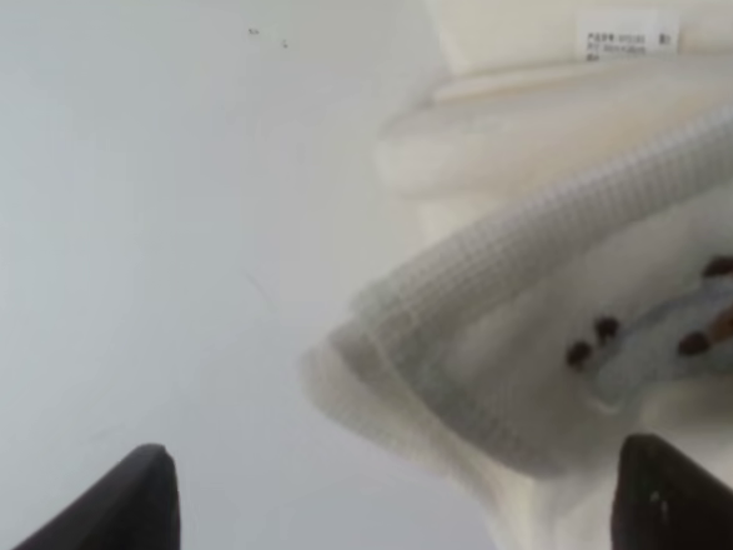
Q: distance between the cream towel at pixel column 560, row 294 and the surface at column 180, row 316 in millimeters? Roughly is fine.
approx. 118 millimetres

Distance from the surface at column 435, row 68 to the surface at column 687, row 24 in millimeters? Roughly is fine.
approx. 71 millimetres

Depth reading at the cream towel at pixel column 560, row 294 in millimeters? Roughly is fine.
approx. 237 millimetres

what is distance of the surface at column 687, row 24 to the camera
Measure in millimeters. Roughly is fine.
approx. 215 millimetres

Is it the case that the surface at column 195, row 223 is closer to the camera than the surface at column 90, row 530? (Y/N)
N

